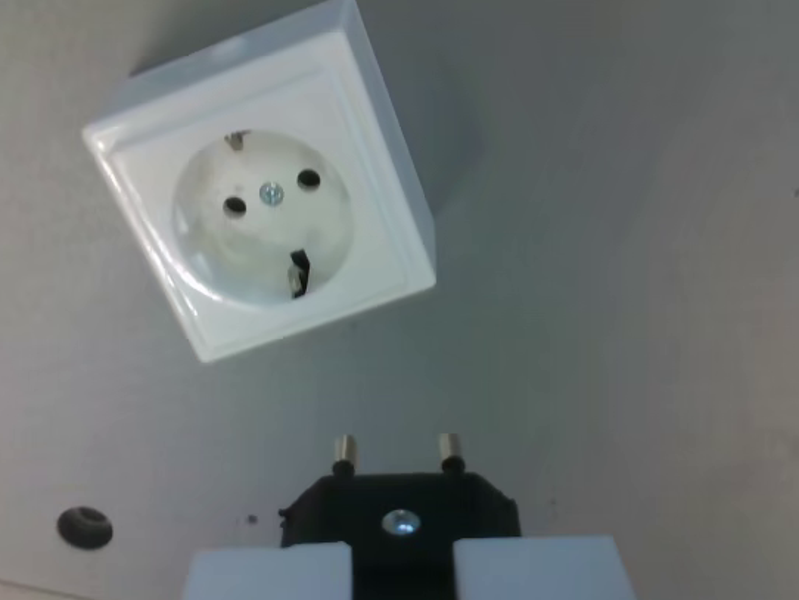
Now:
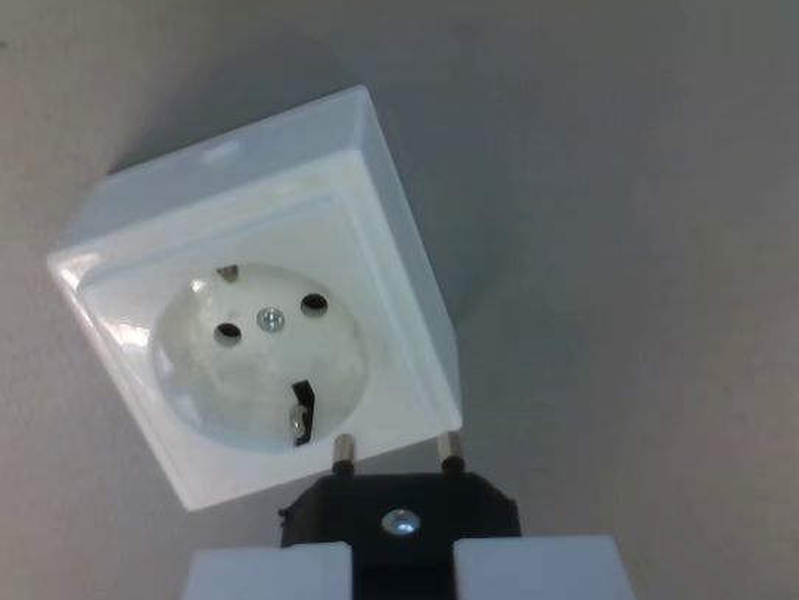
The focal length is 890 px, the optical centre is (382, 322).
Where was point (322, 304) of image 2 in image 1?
[315, 180]
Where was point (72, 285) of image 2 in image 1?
[104, 151]
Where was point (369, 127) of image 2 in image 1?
[355, 23]
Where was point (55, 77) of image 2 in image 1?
out of view
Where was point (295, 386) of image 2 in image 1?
[292, 254]
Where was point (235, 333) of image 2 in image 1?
[240, 208]
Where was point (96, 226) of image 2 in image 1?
[123, 104]
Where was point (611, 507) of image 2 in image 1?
[574, 388]
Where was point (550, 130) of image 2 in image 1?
[516, 37]
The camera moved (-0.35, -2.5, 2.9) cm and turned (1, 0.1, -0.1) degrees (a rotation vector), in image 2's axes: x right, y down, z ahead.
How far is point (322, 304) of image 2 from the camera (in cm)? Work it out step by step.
Same point in image 1: (315, 180)
Lens distortion: small
Without the rotation = (315, 180) rotated by (-1, -0.1, 0.1) degrees = (314, 196)
Disparity in y = 196 − 304 = -108 px
Pixels from centre = 196 − 322 = -126 px
Depth = (focal length × move down − pixels from centre × move ahead) ÷ disparity = (890 × (-2.5) − (-126) × 2.9) ÷ (-108) = (-2225 − (-365.4)) ÷ (-108) = -1859.6 ÷ (-108) = 17.2 cm
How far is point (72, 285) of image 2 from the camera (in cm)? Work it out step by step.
Same point in image 1: (104, 151)
Lens distortion: small
Without the rotation = (104, 151) rotated by (-1, -0.1, 0.1) degrees = (103, 166)
Disparity in y = 166 − 285 = -119 px
Pixels from centre = 166 − 322 = -156 px
Depth = (focal length × move down − pixels from centre × move ahead) ÷ disparity = (890 × (-2.5) − (-156) × 2.9) ÷ (-119) = (-2225 − (-452.4)) ÷ (-119) = -1772.6 ÷ (-119) = 14.9 cm
